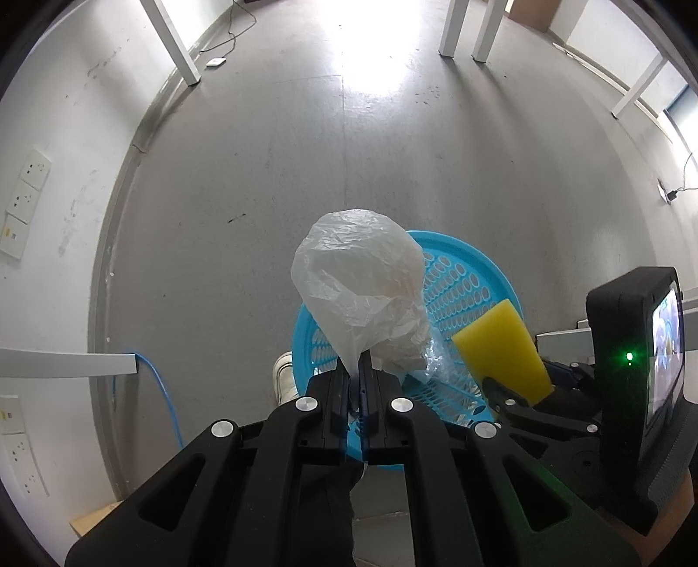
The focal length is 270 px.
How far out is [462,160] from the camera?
1.944 feet

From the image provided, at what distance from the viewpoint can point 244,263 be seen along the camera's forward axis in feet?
1.79

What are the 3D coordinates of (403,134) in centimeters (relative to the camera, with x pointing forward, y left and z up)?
(61.0, -13.3, 40.6)

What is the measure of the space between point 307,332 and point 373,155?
49.7 cm

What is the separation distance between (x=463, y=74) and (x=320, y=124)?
0.60 m

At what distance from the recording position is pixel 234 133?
0.62 m

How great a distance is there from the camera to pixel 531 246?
54.4 cm

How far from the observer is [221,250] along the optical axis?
553 millimetres

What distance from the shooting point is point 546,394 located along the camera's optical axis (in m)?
0.16

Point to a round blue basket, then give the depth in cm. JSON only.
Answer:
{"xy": [476, 279], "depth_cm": 31.0}

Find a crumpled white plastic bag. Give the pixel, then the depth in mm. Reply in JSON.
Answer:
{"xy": [362, 288], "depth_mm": 121}

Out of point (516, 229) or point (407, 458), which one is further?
point (516, 229)

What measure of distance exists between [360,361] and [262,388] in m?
0.46

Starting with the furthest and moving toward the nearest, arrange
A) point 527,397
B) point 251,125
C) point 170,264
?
point 251,125, point 170,264, point 527,397

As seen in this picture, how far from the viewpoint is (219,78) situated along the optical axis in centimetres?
70.0

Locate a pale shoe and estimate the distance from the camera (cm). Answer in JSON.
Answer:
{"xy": [284, 375], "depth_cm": 45.3}

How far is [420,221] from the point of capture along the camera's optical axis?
0.56m

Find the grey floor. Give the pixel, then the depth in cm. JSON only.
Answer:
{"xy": [262, 175], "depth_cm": 59.0}

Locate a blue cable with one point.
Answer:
[170, 405]

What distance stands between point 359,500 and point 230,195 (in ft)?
2.49

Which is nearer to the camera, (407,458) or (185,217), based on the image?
(407,458)

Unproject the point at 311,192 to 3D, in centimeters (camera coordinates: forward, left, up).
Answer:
(57.6, 9.4, 21.9)
